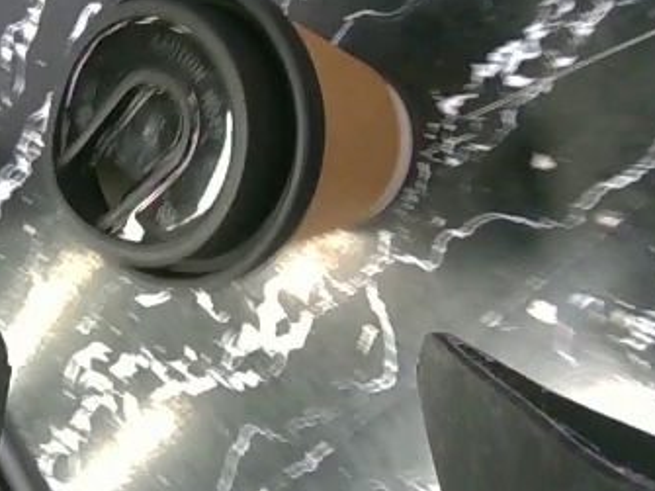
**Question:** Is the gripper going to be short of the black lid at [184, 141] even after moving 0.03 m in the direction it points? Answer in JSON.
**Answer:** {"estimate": true}

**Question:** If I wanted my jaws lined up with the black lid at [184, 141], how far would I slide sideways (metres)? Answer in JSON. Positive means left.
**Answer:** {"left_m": 0.007}

